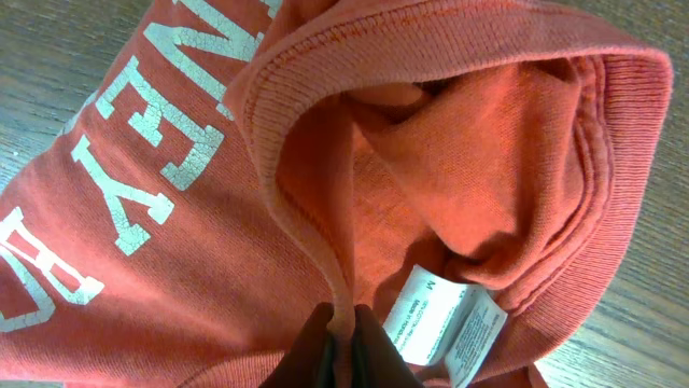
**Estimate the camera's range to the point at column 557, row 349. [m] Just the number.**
0.162

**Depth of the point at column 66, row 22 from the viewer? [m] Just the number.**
0.136

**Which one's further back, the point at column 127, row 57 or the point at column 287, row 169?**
point at column 127, row 57

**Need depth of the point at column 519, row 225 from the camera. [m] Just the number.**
0.123

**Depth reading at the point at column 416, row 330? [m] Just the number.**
0.135

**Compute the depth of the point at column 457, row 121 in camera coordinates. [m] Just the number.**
0.110

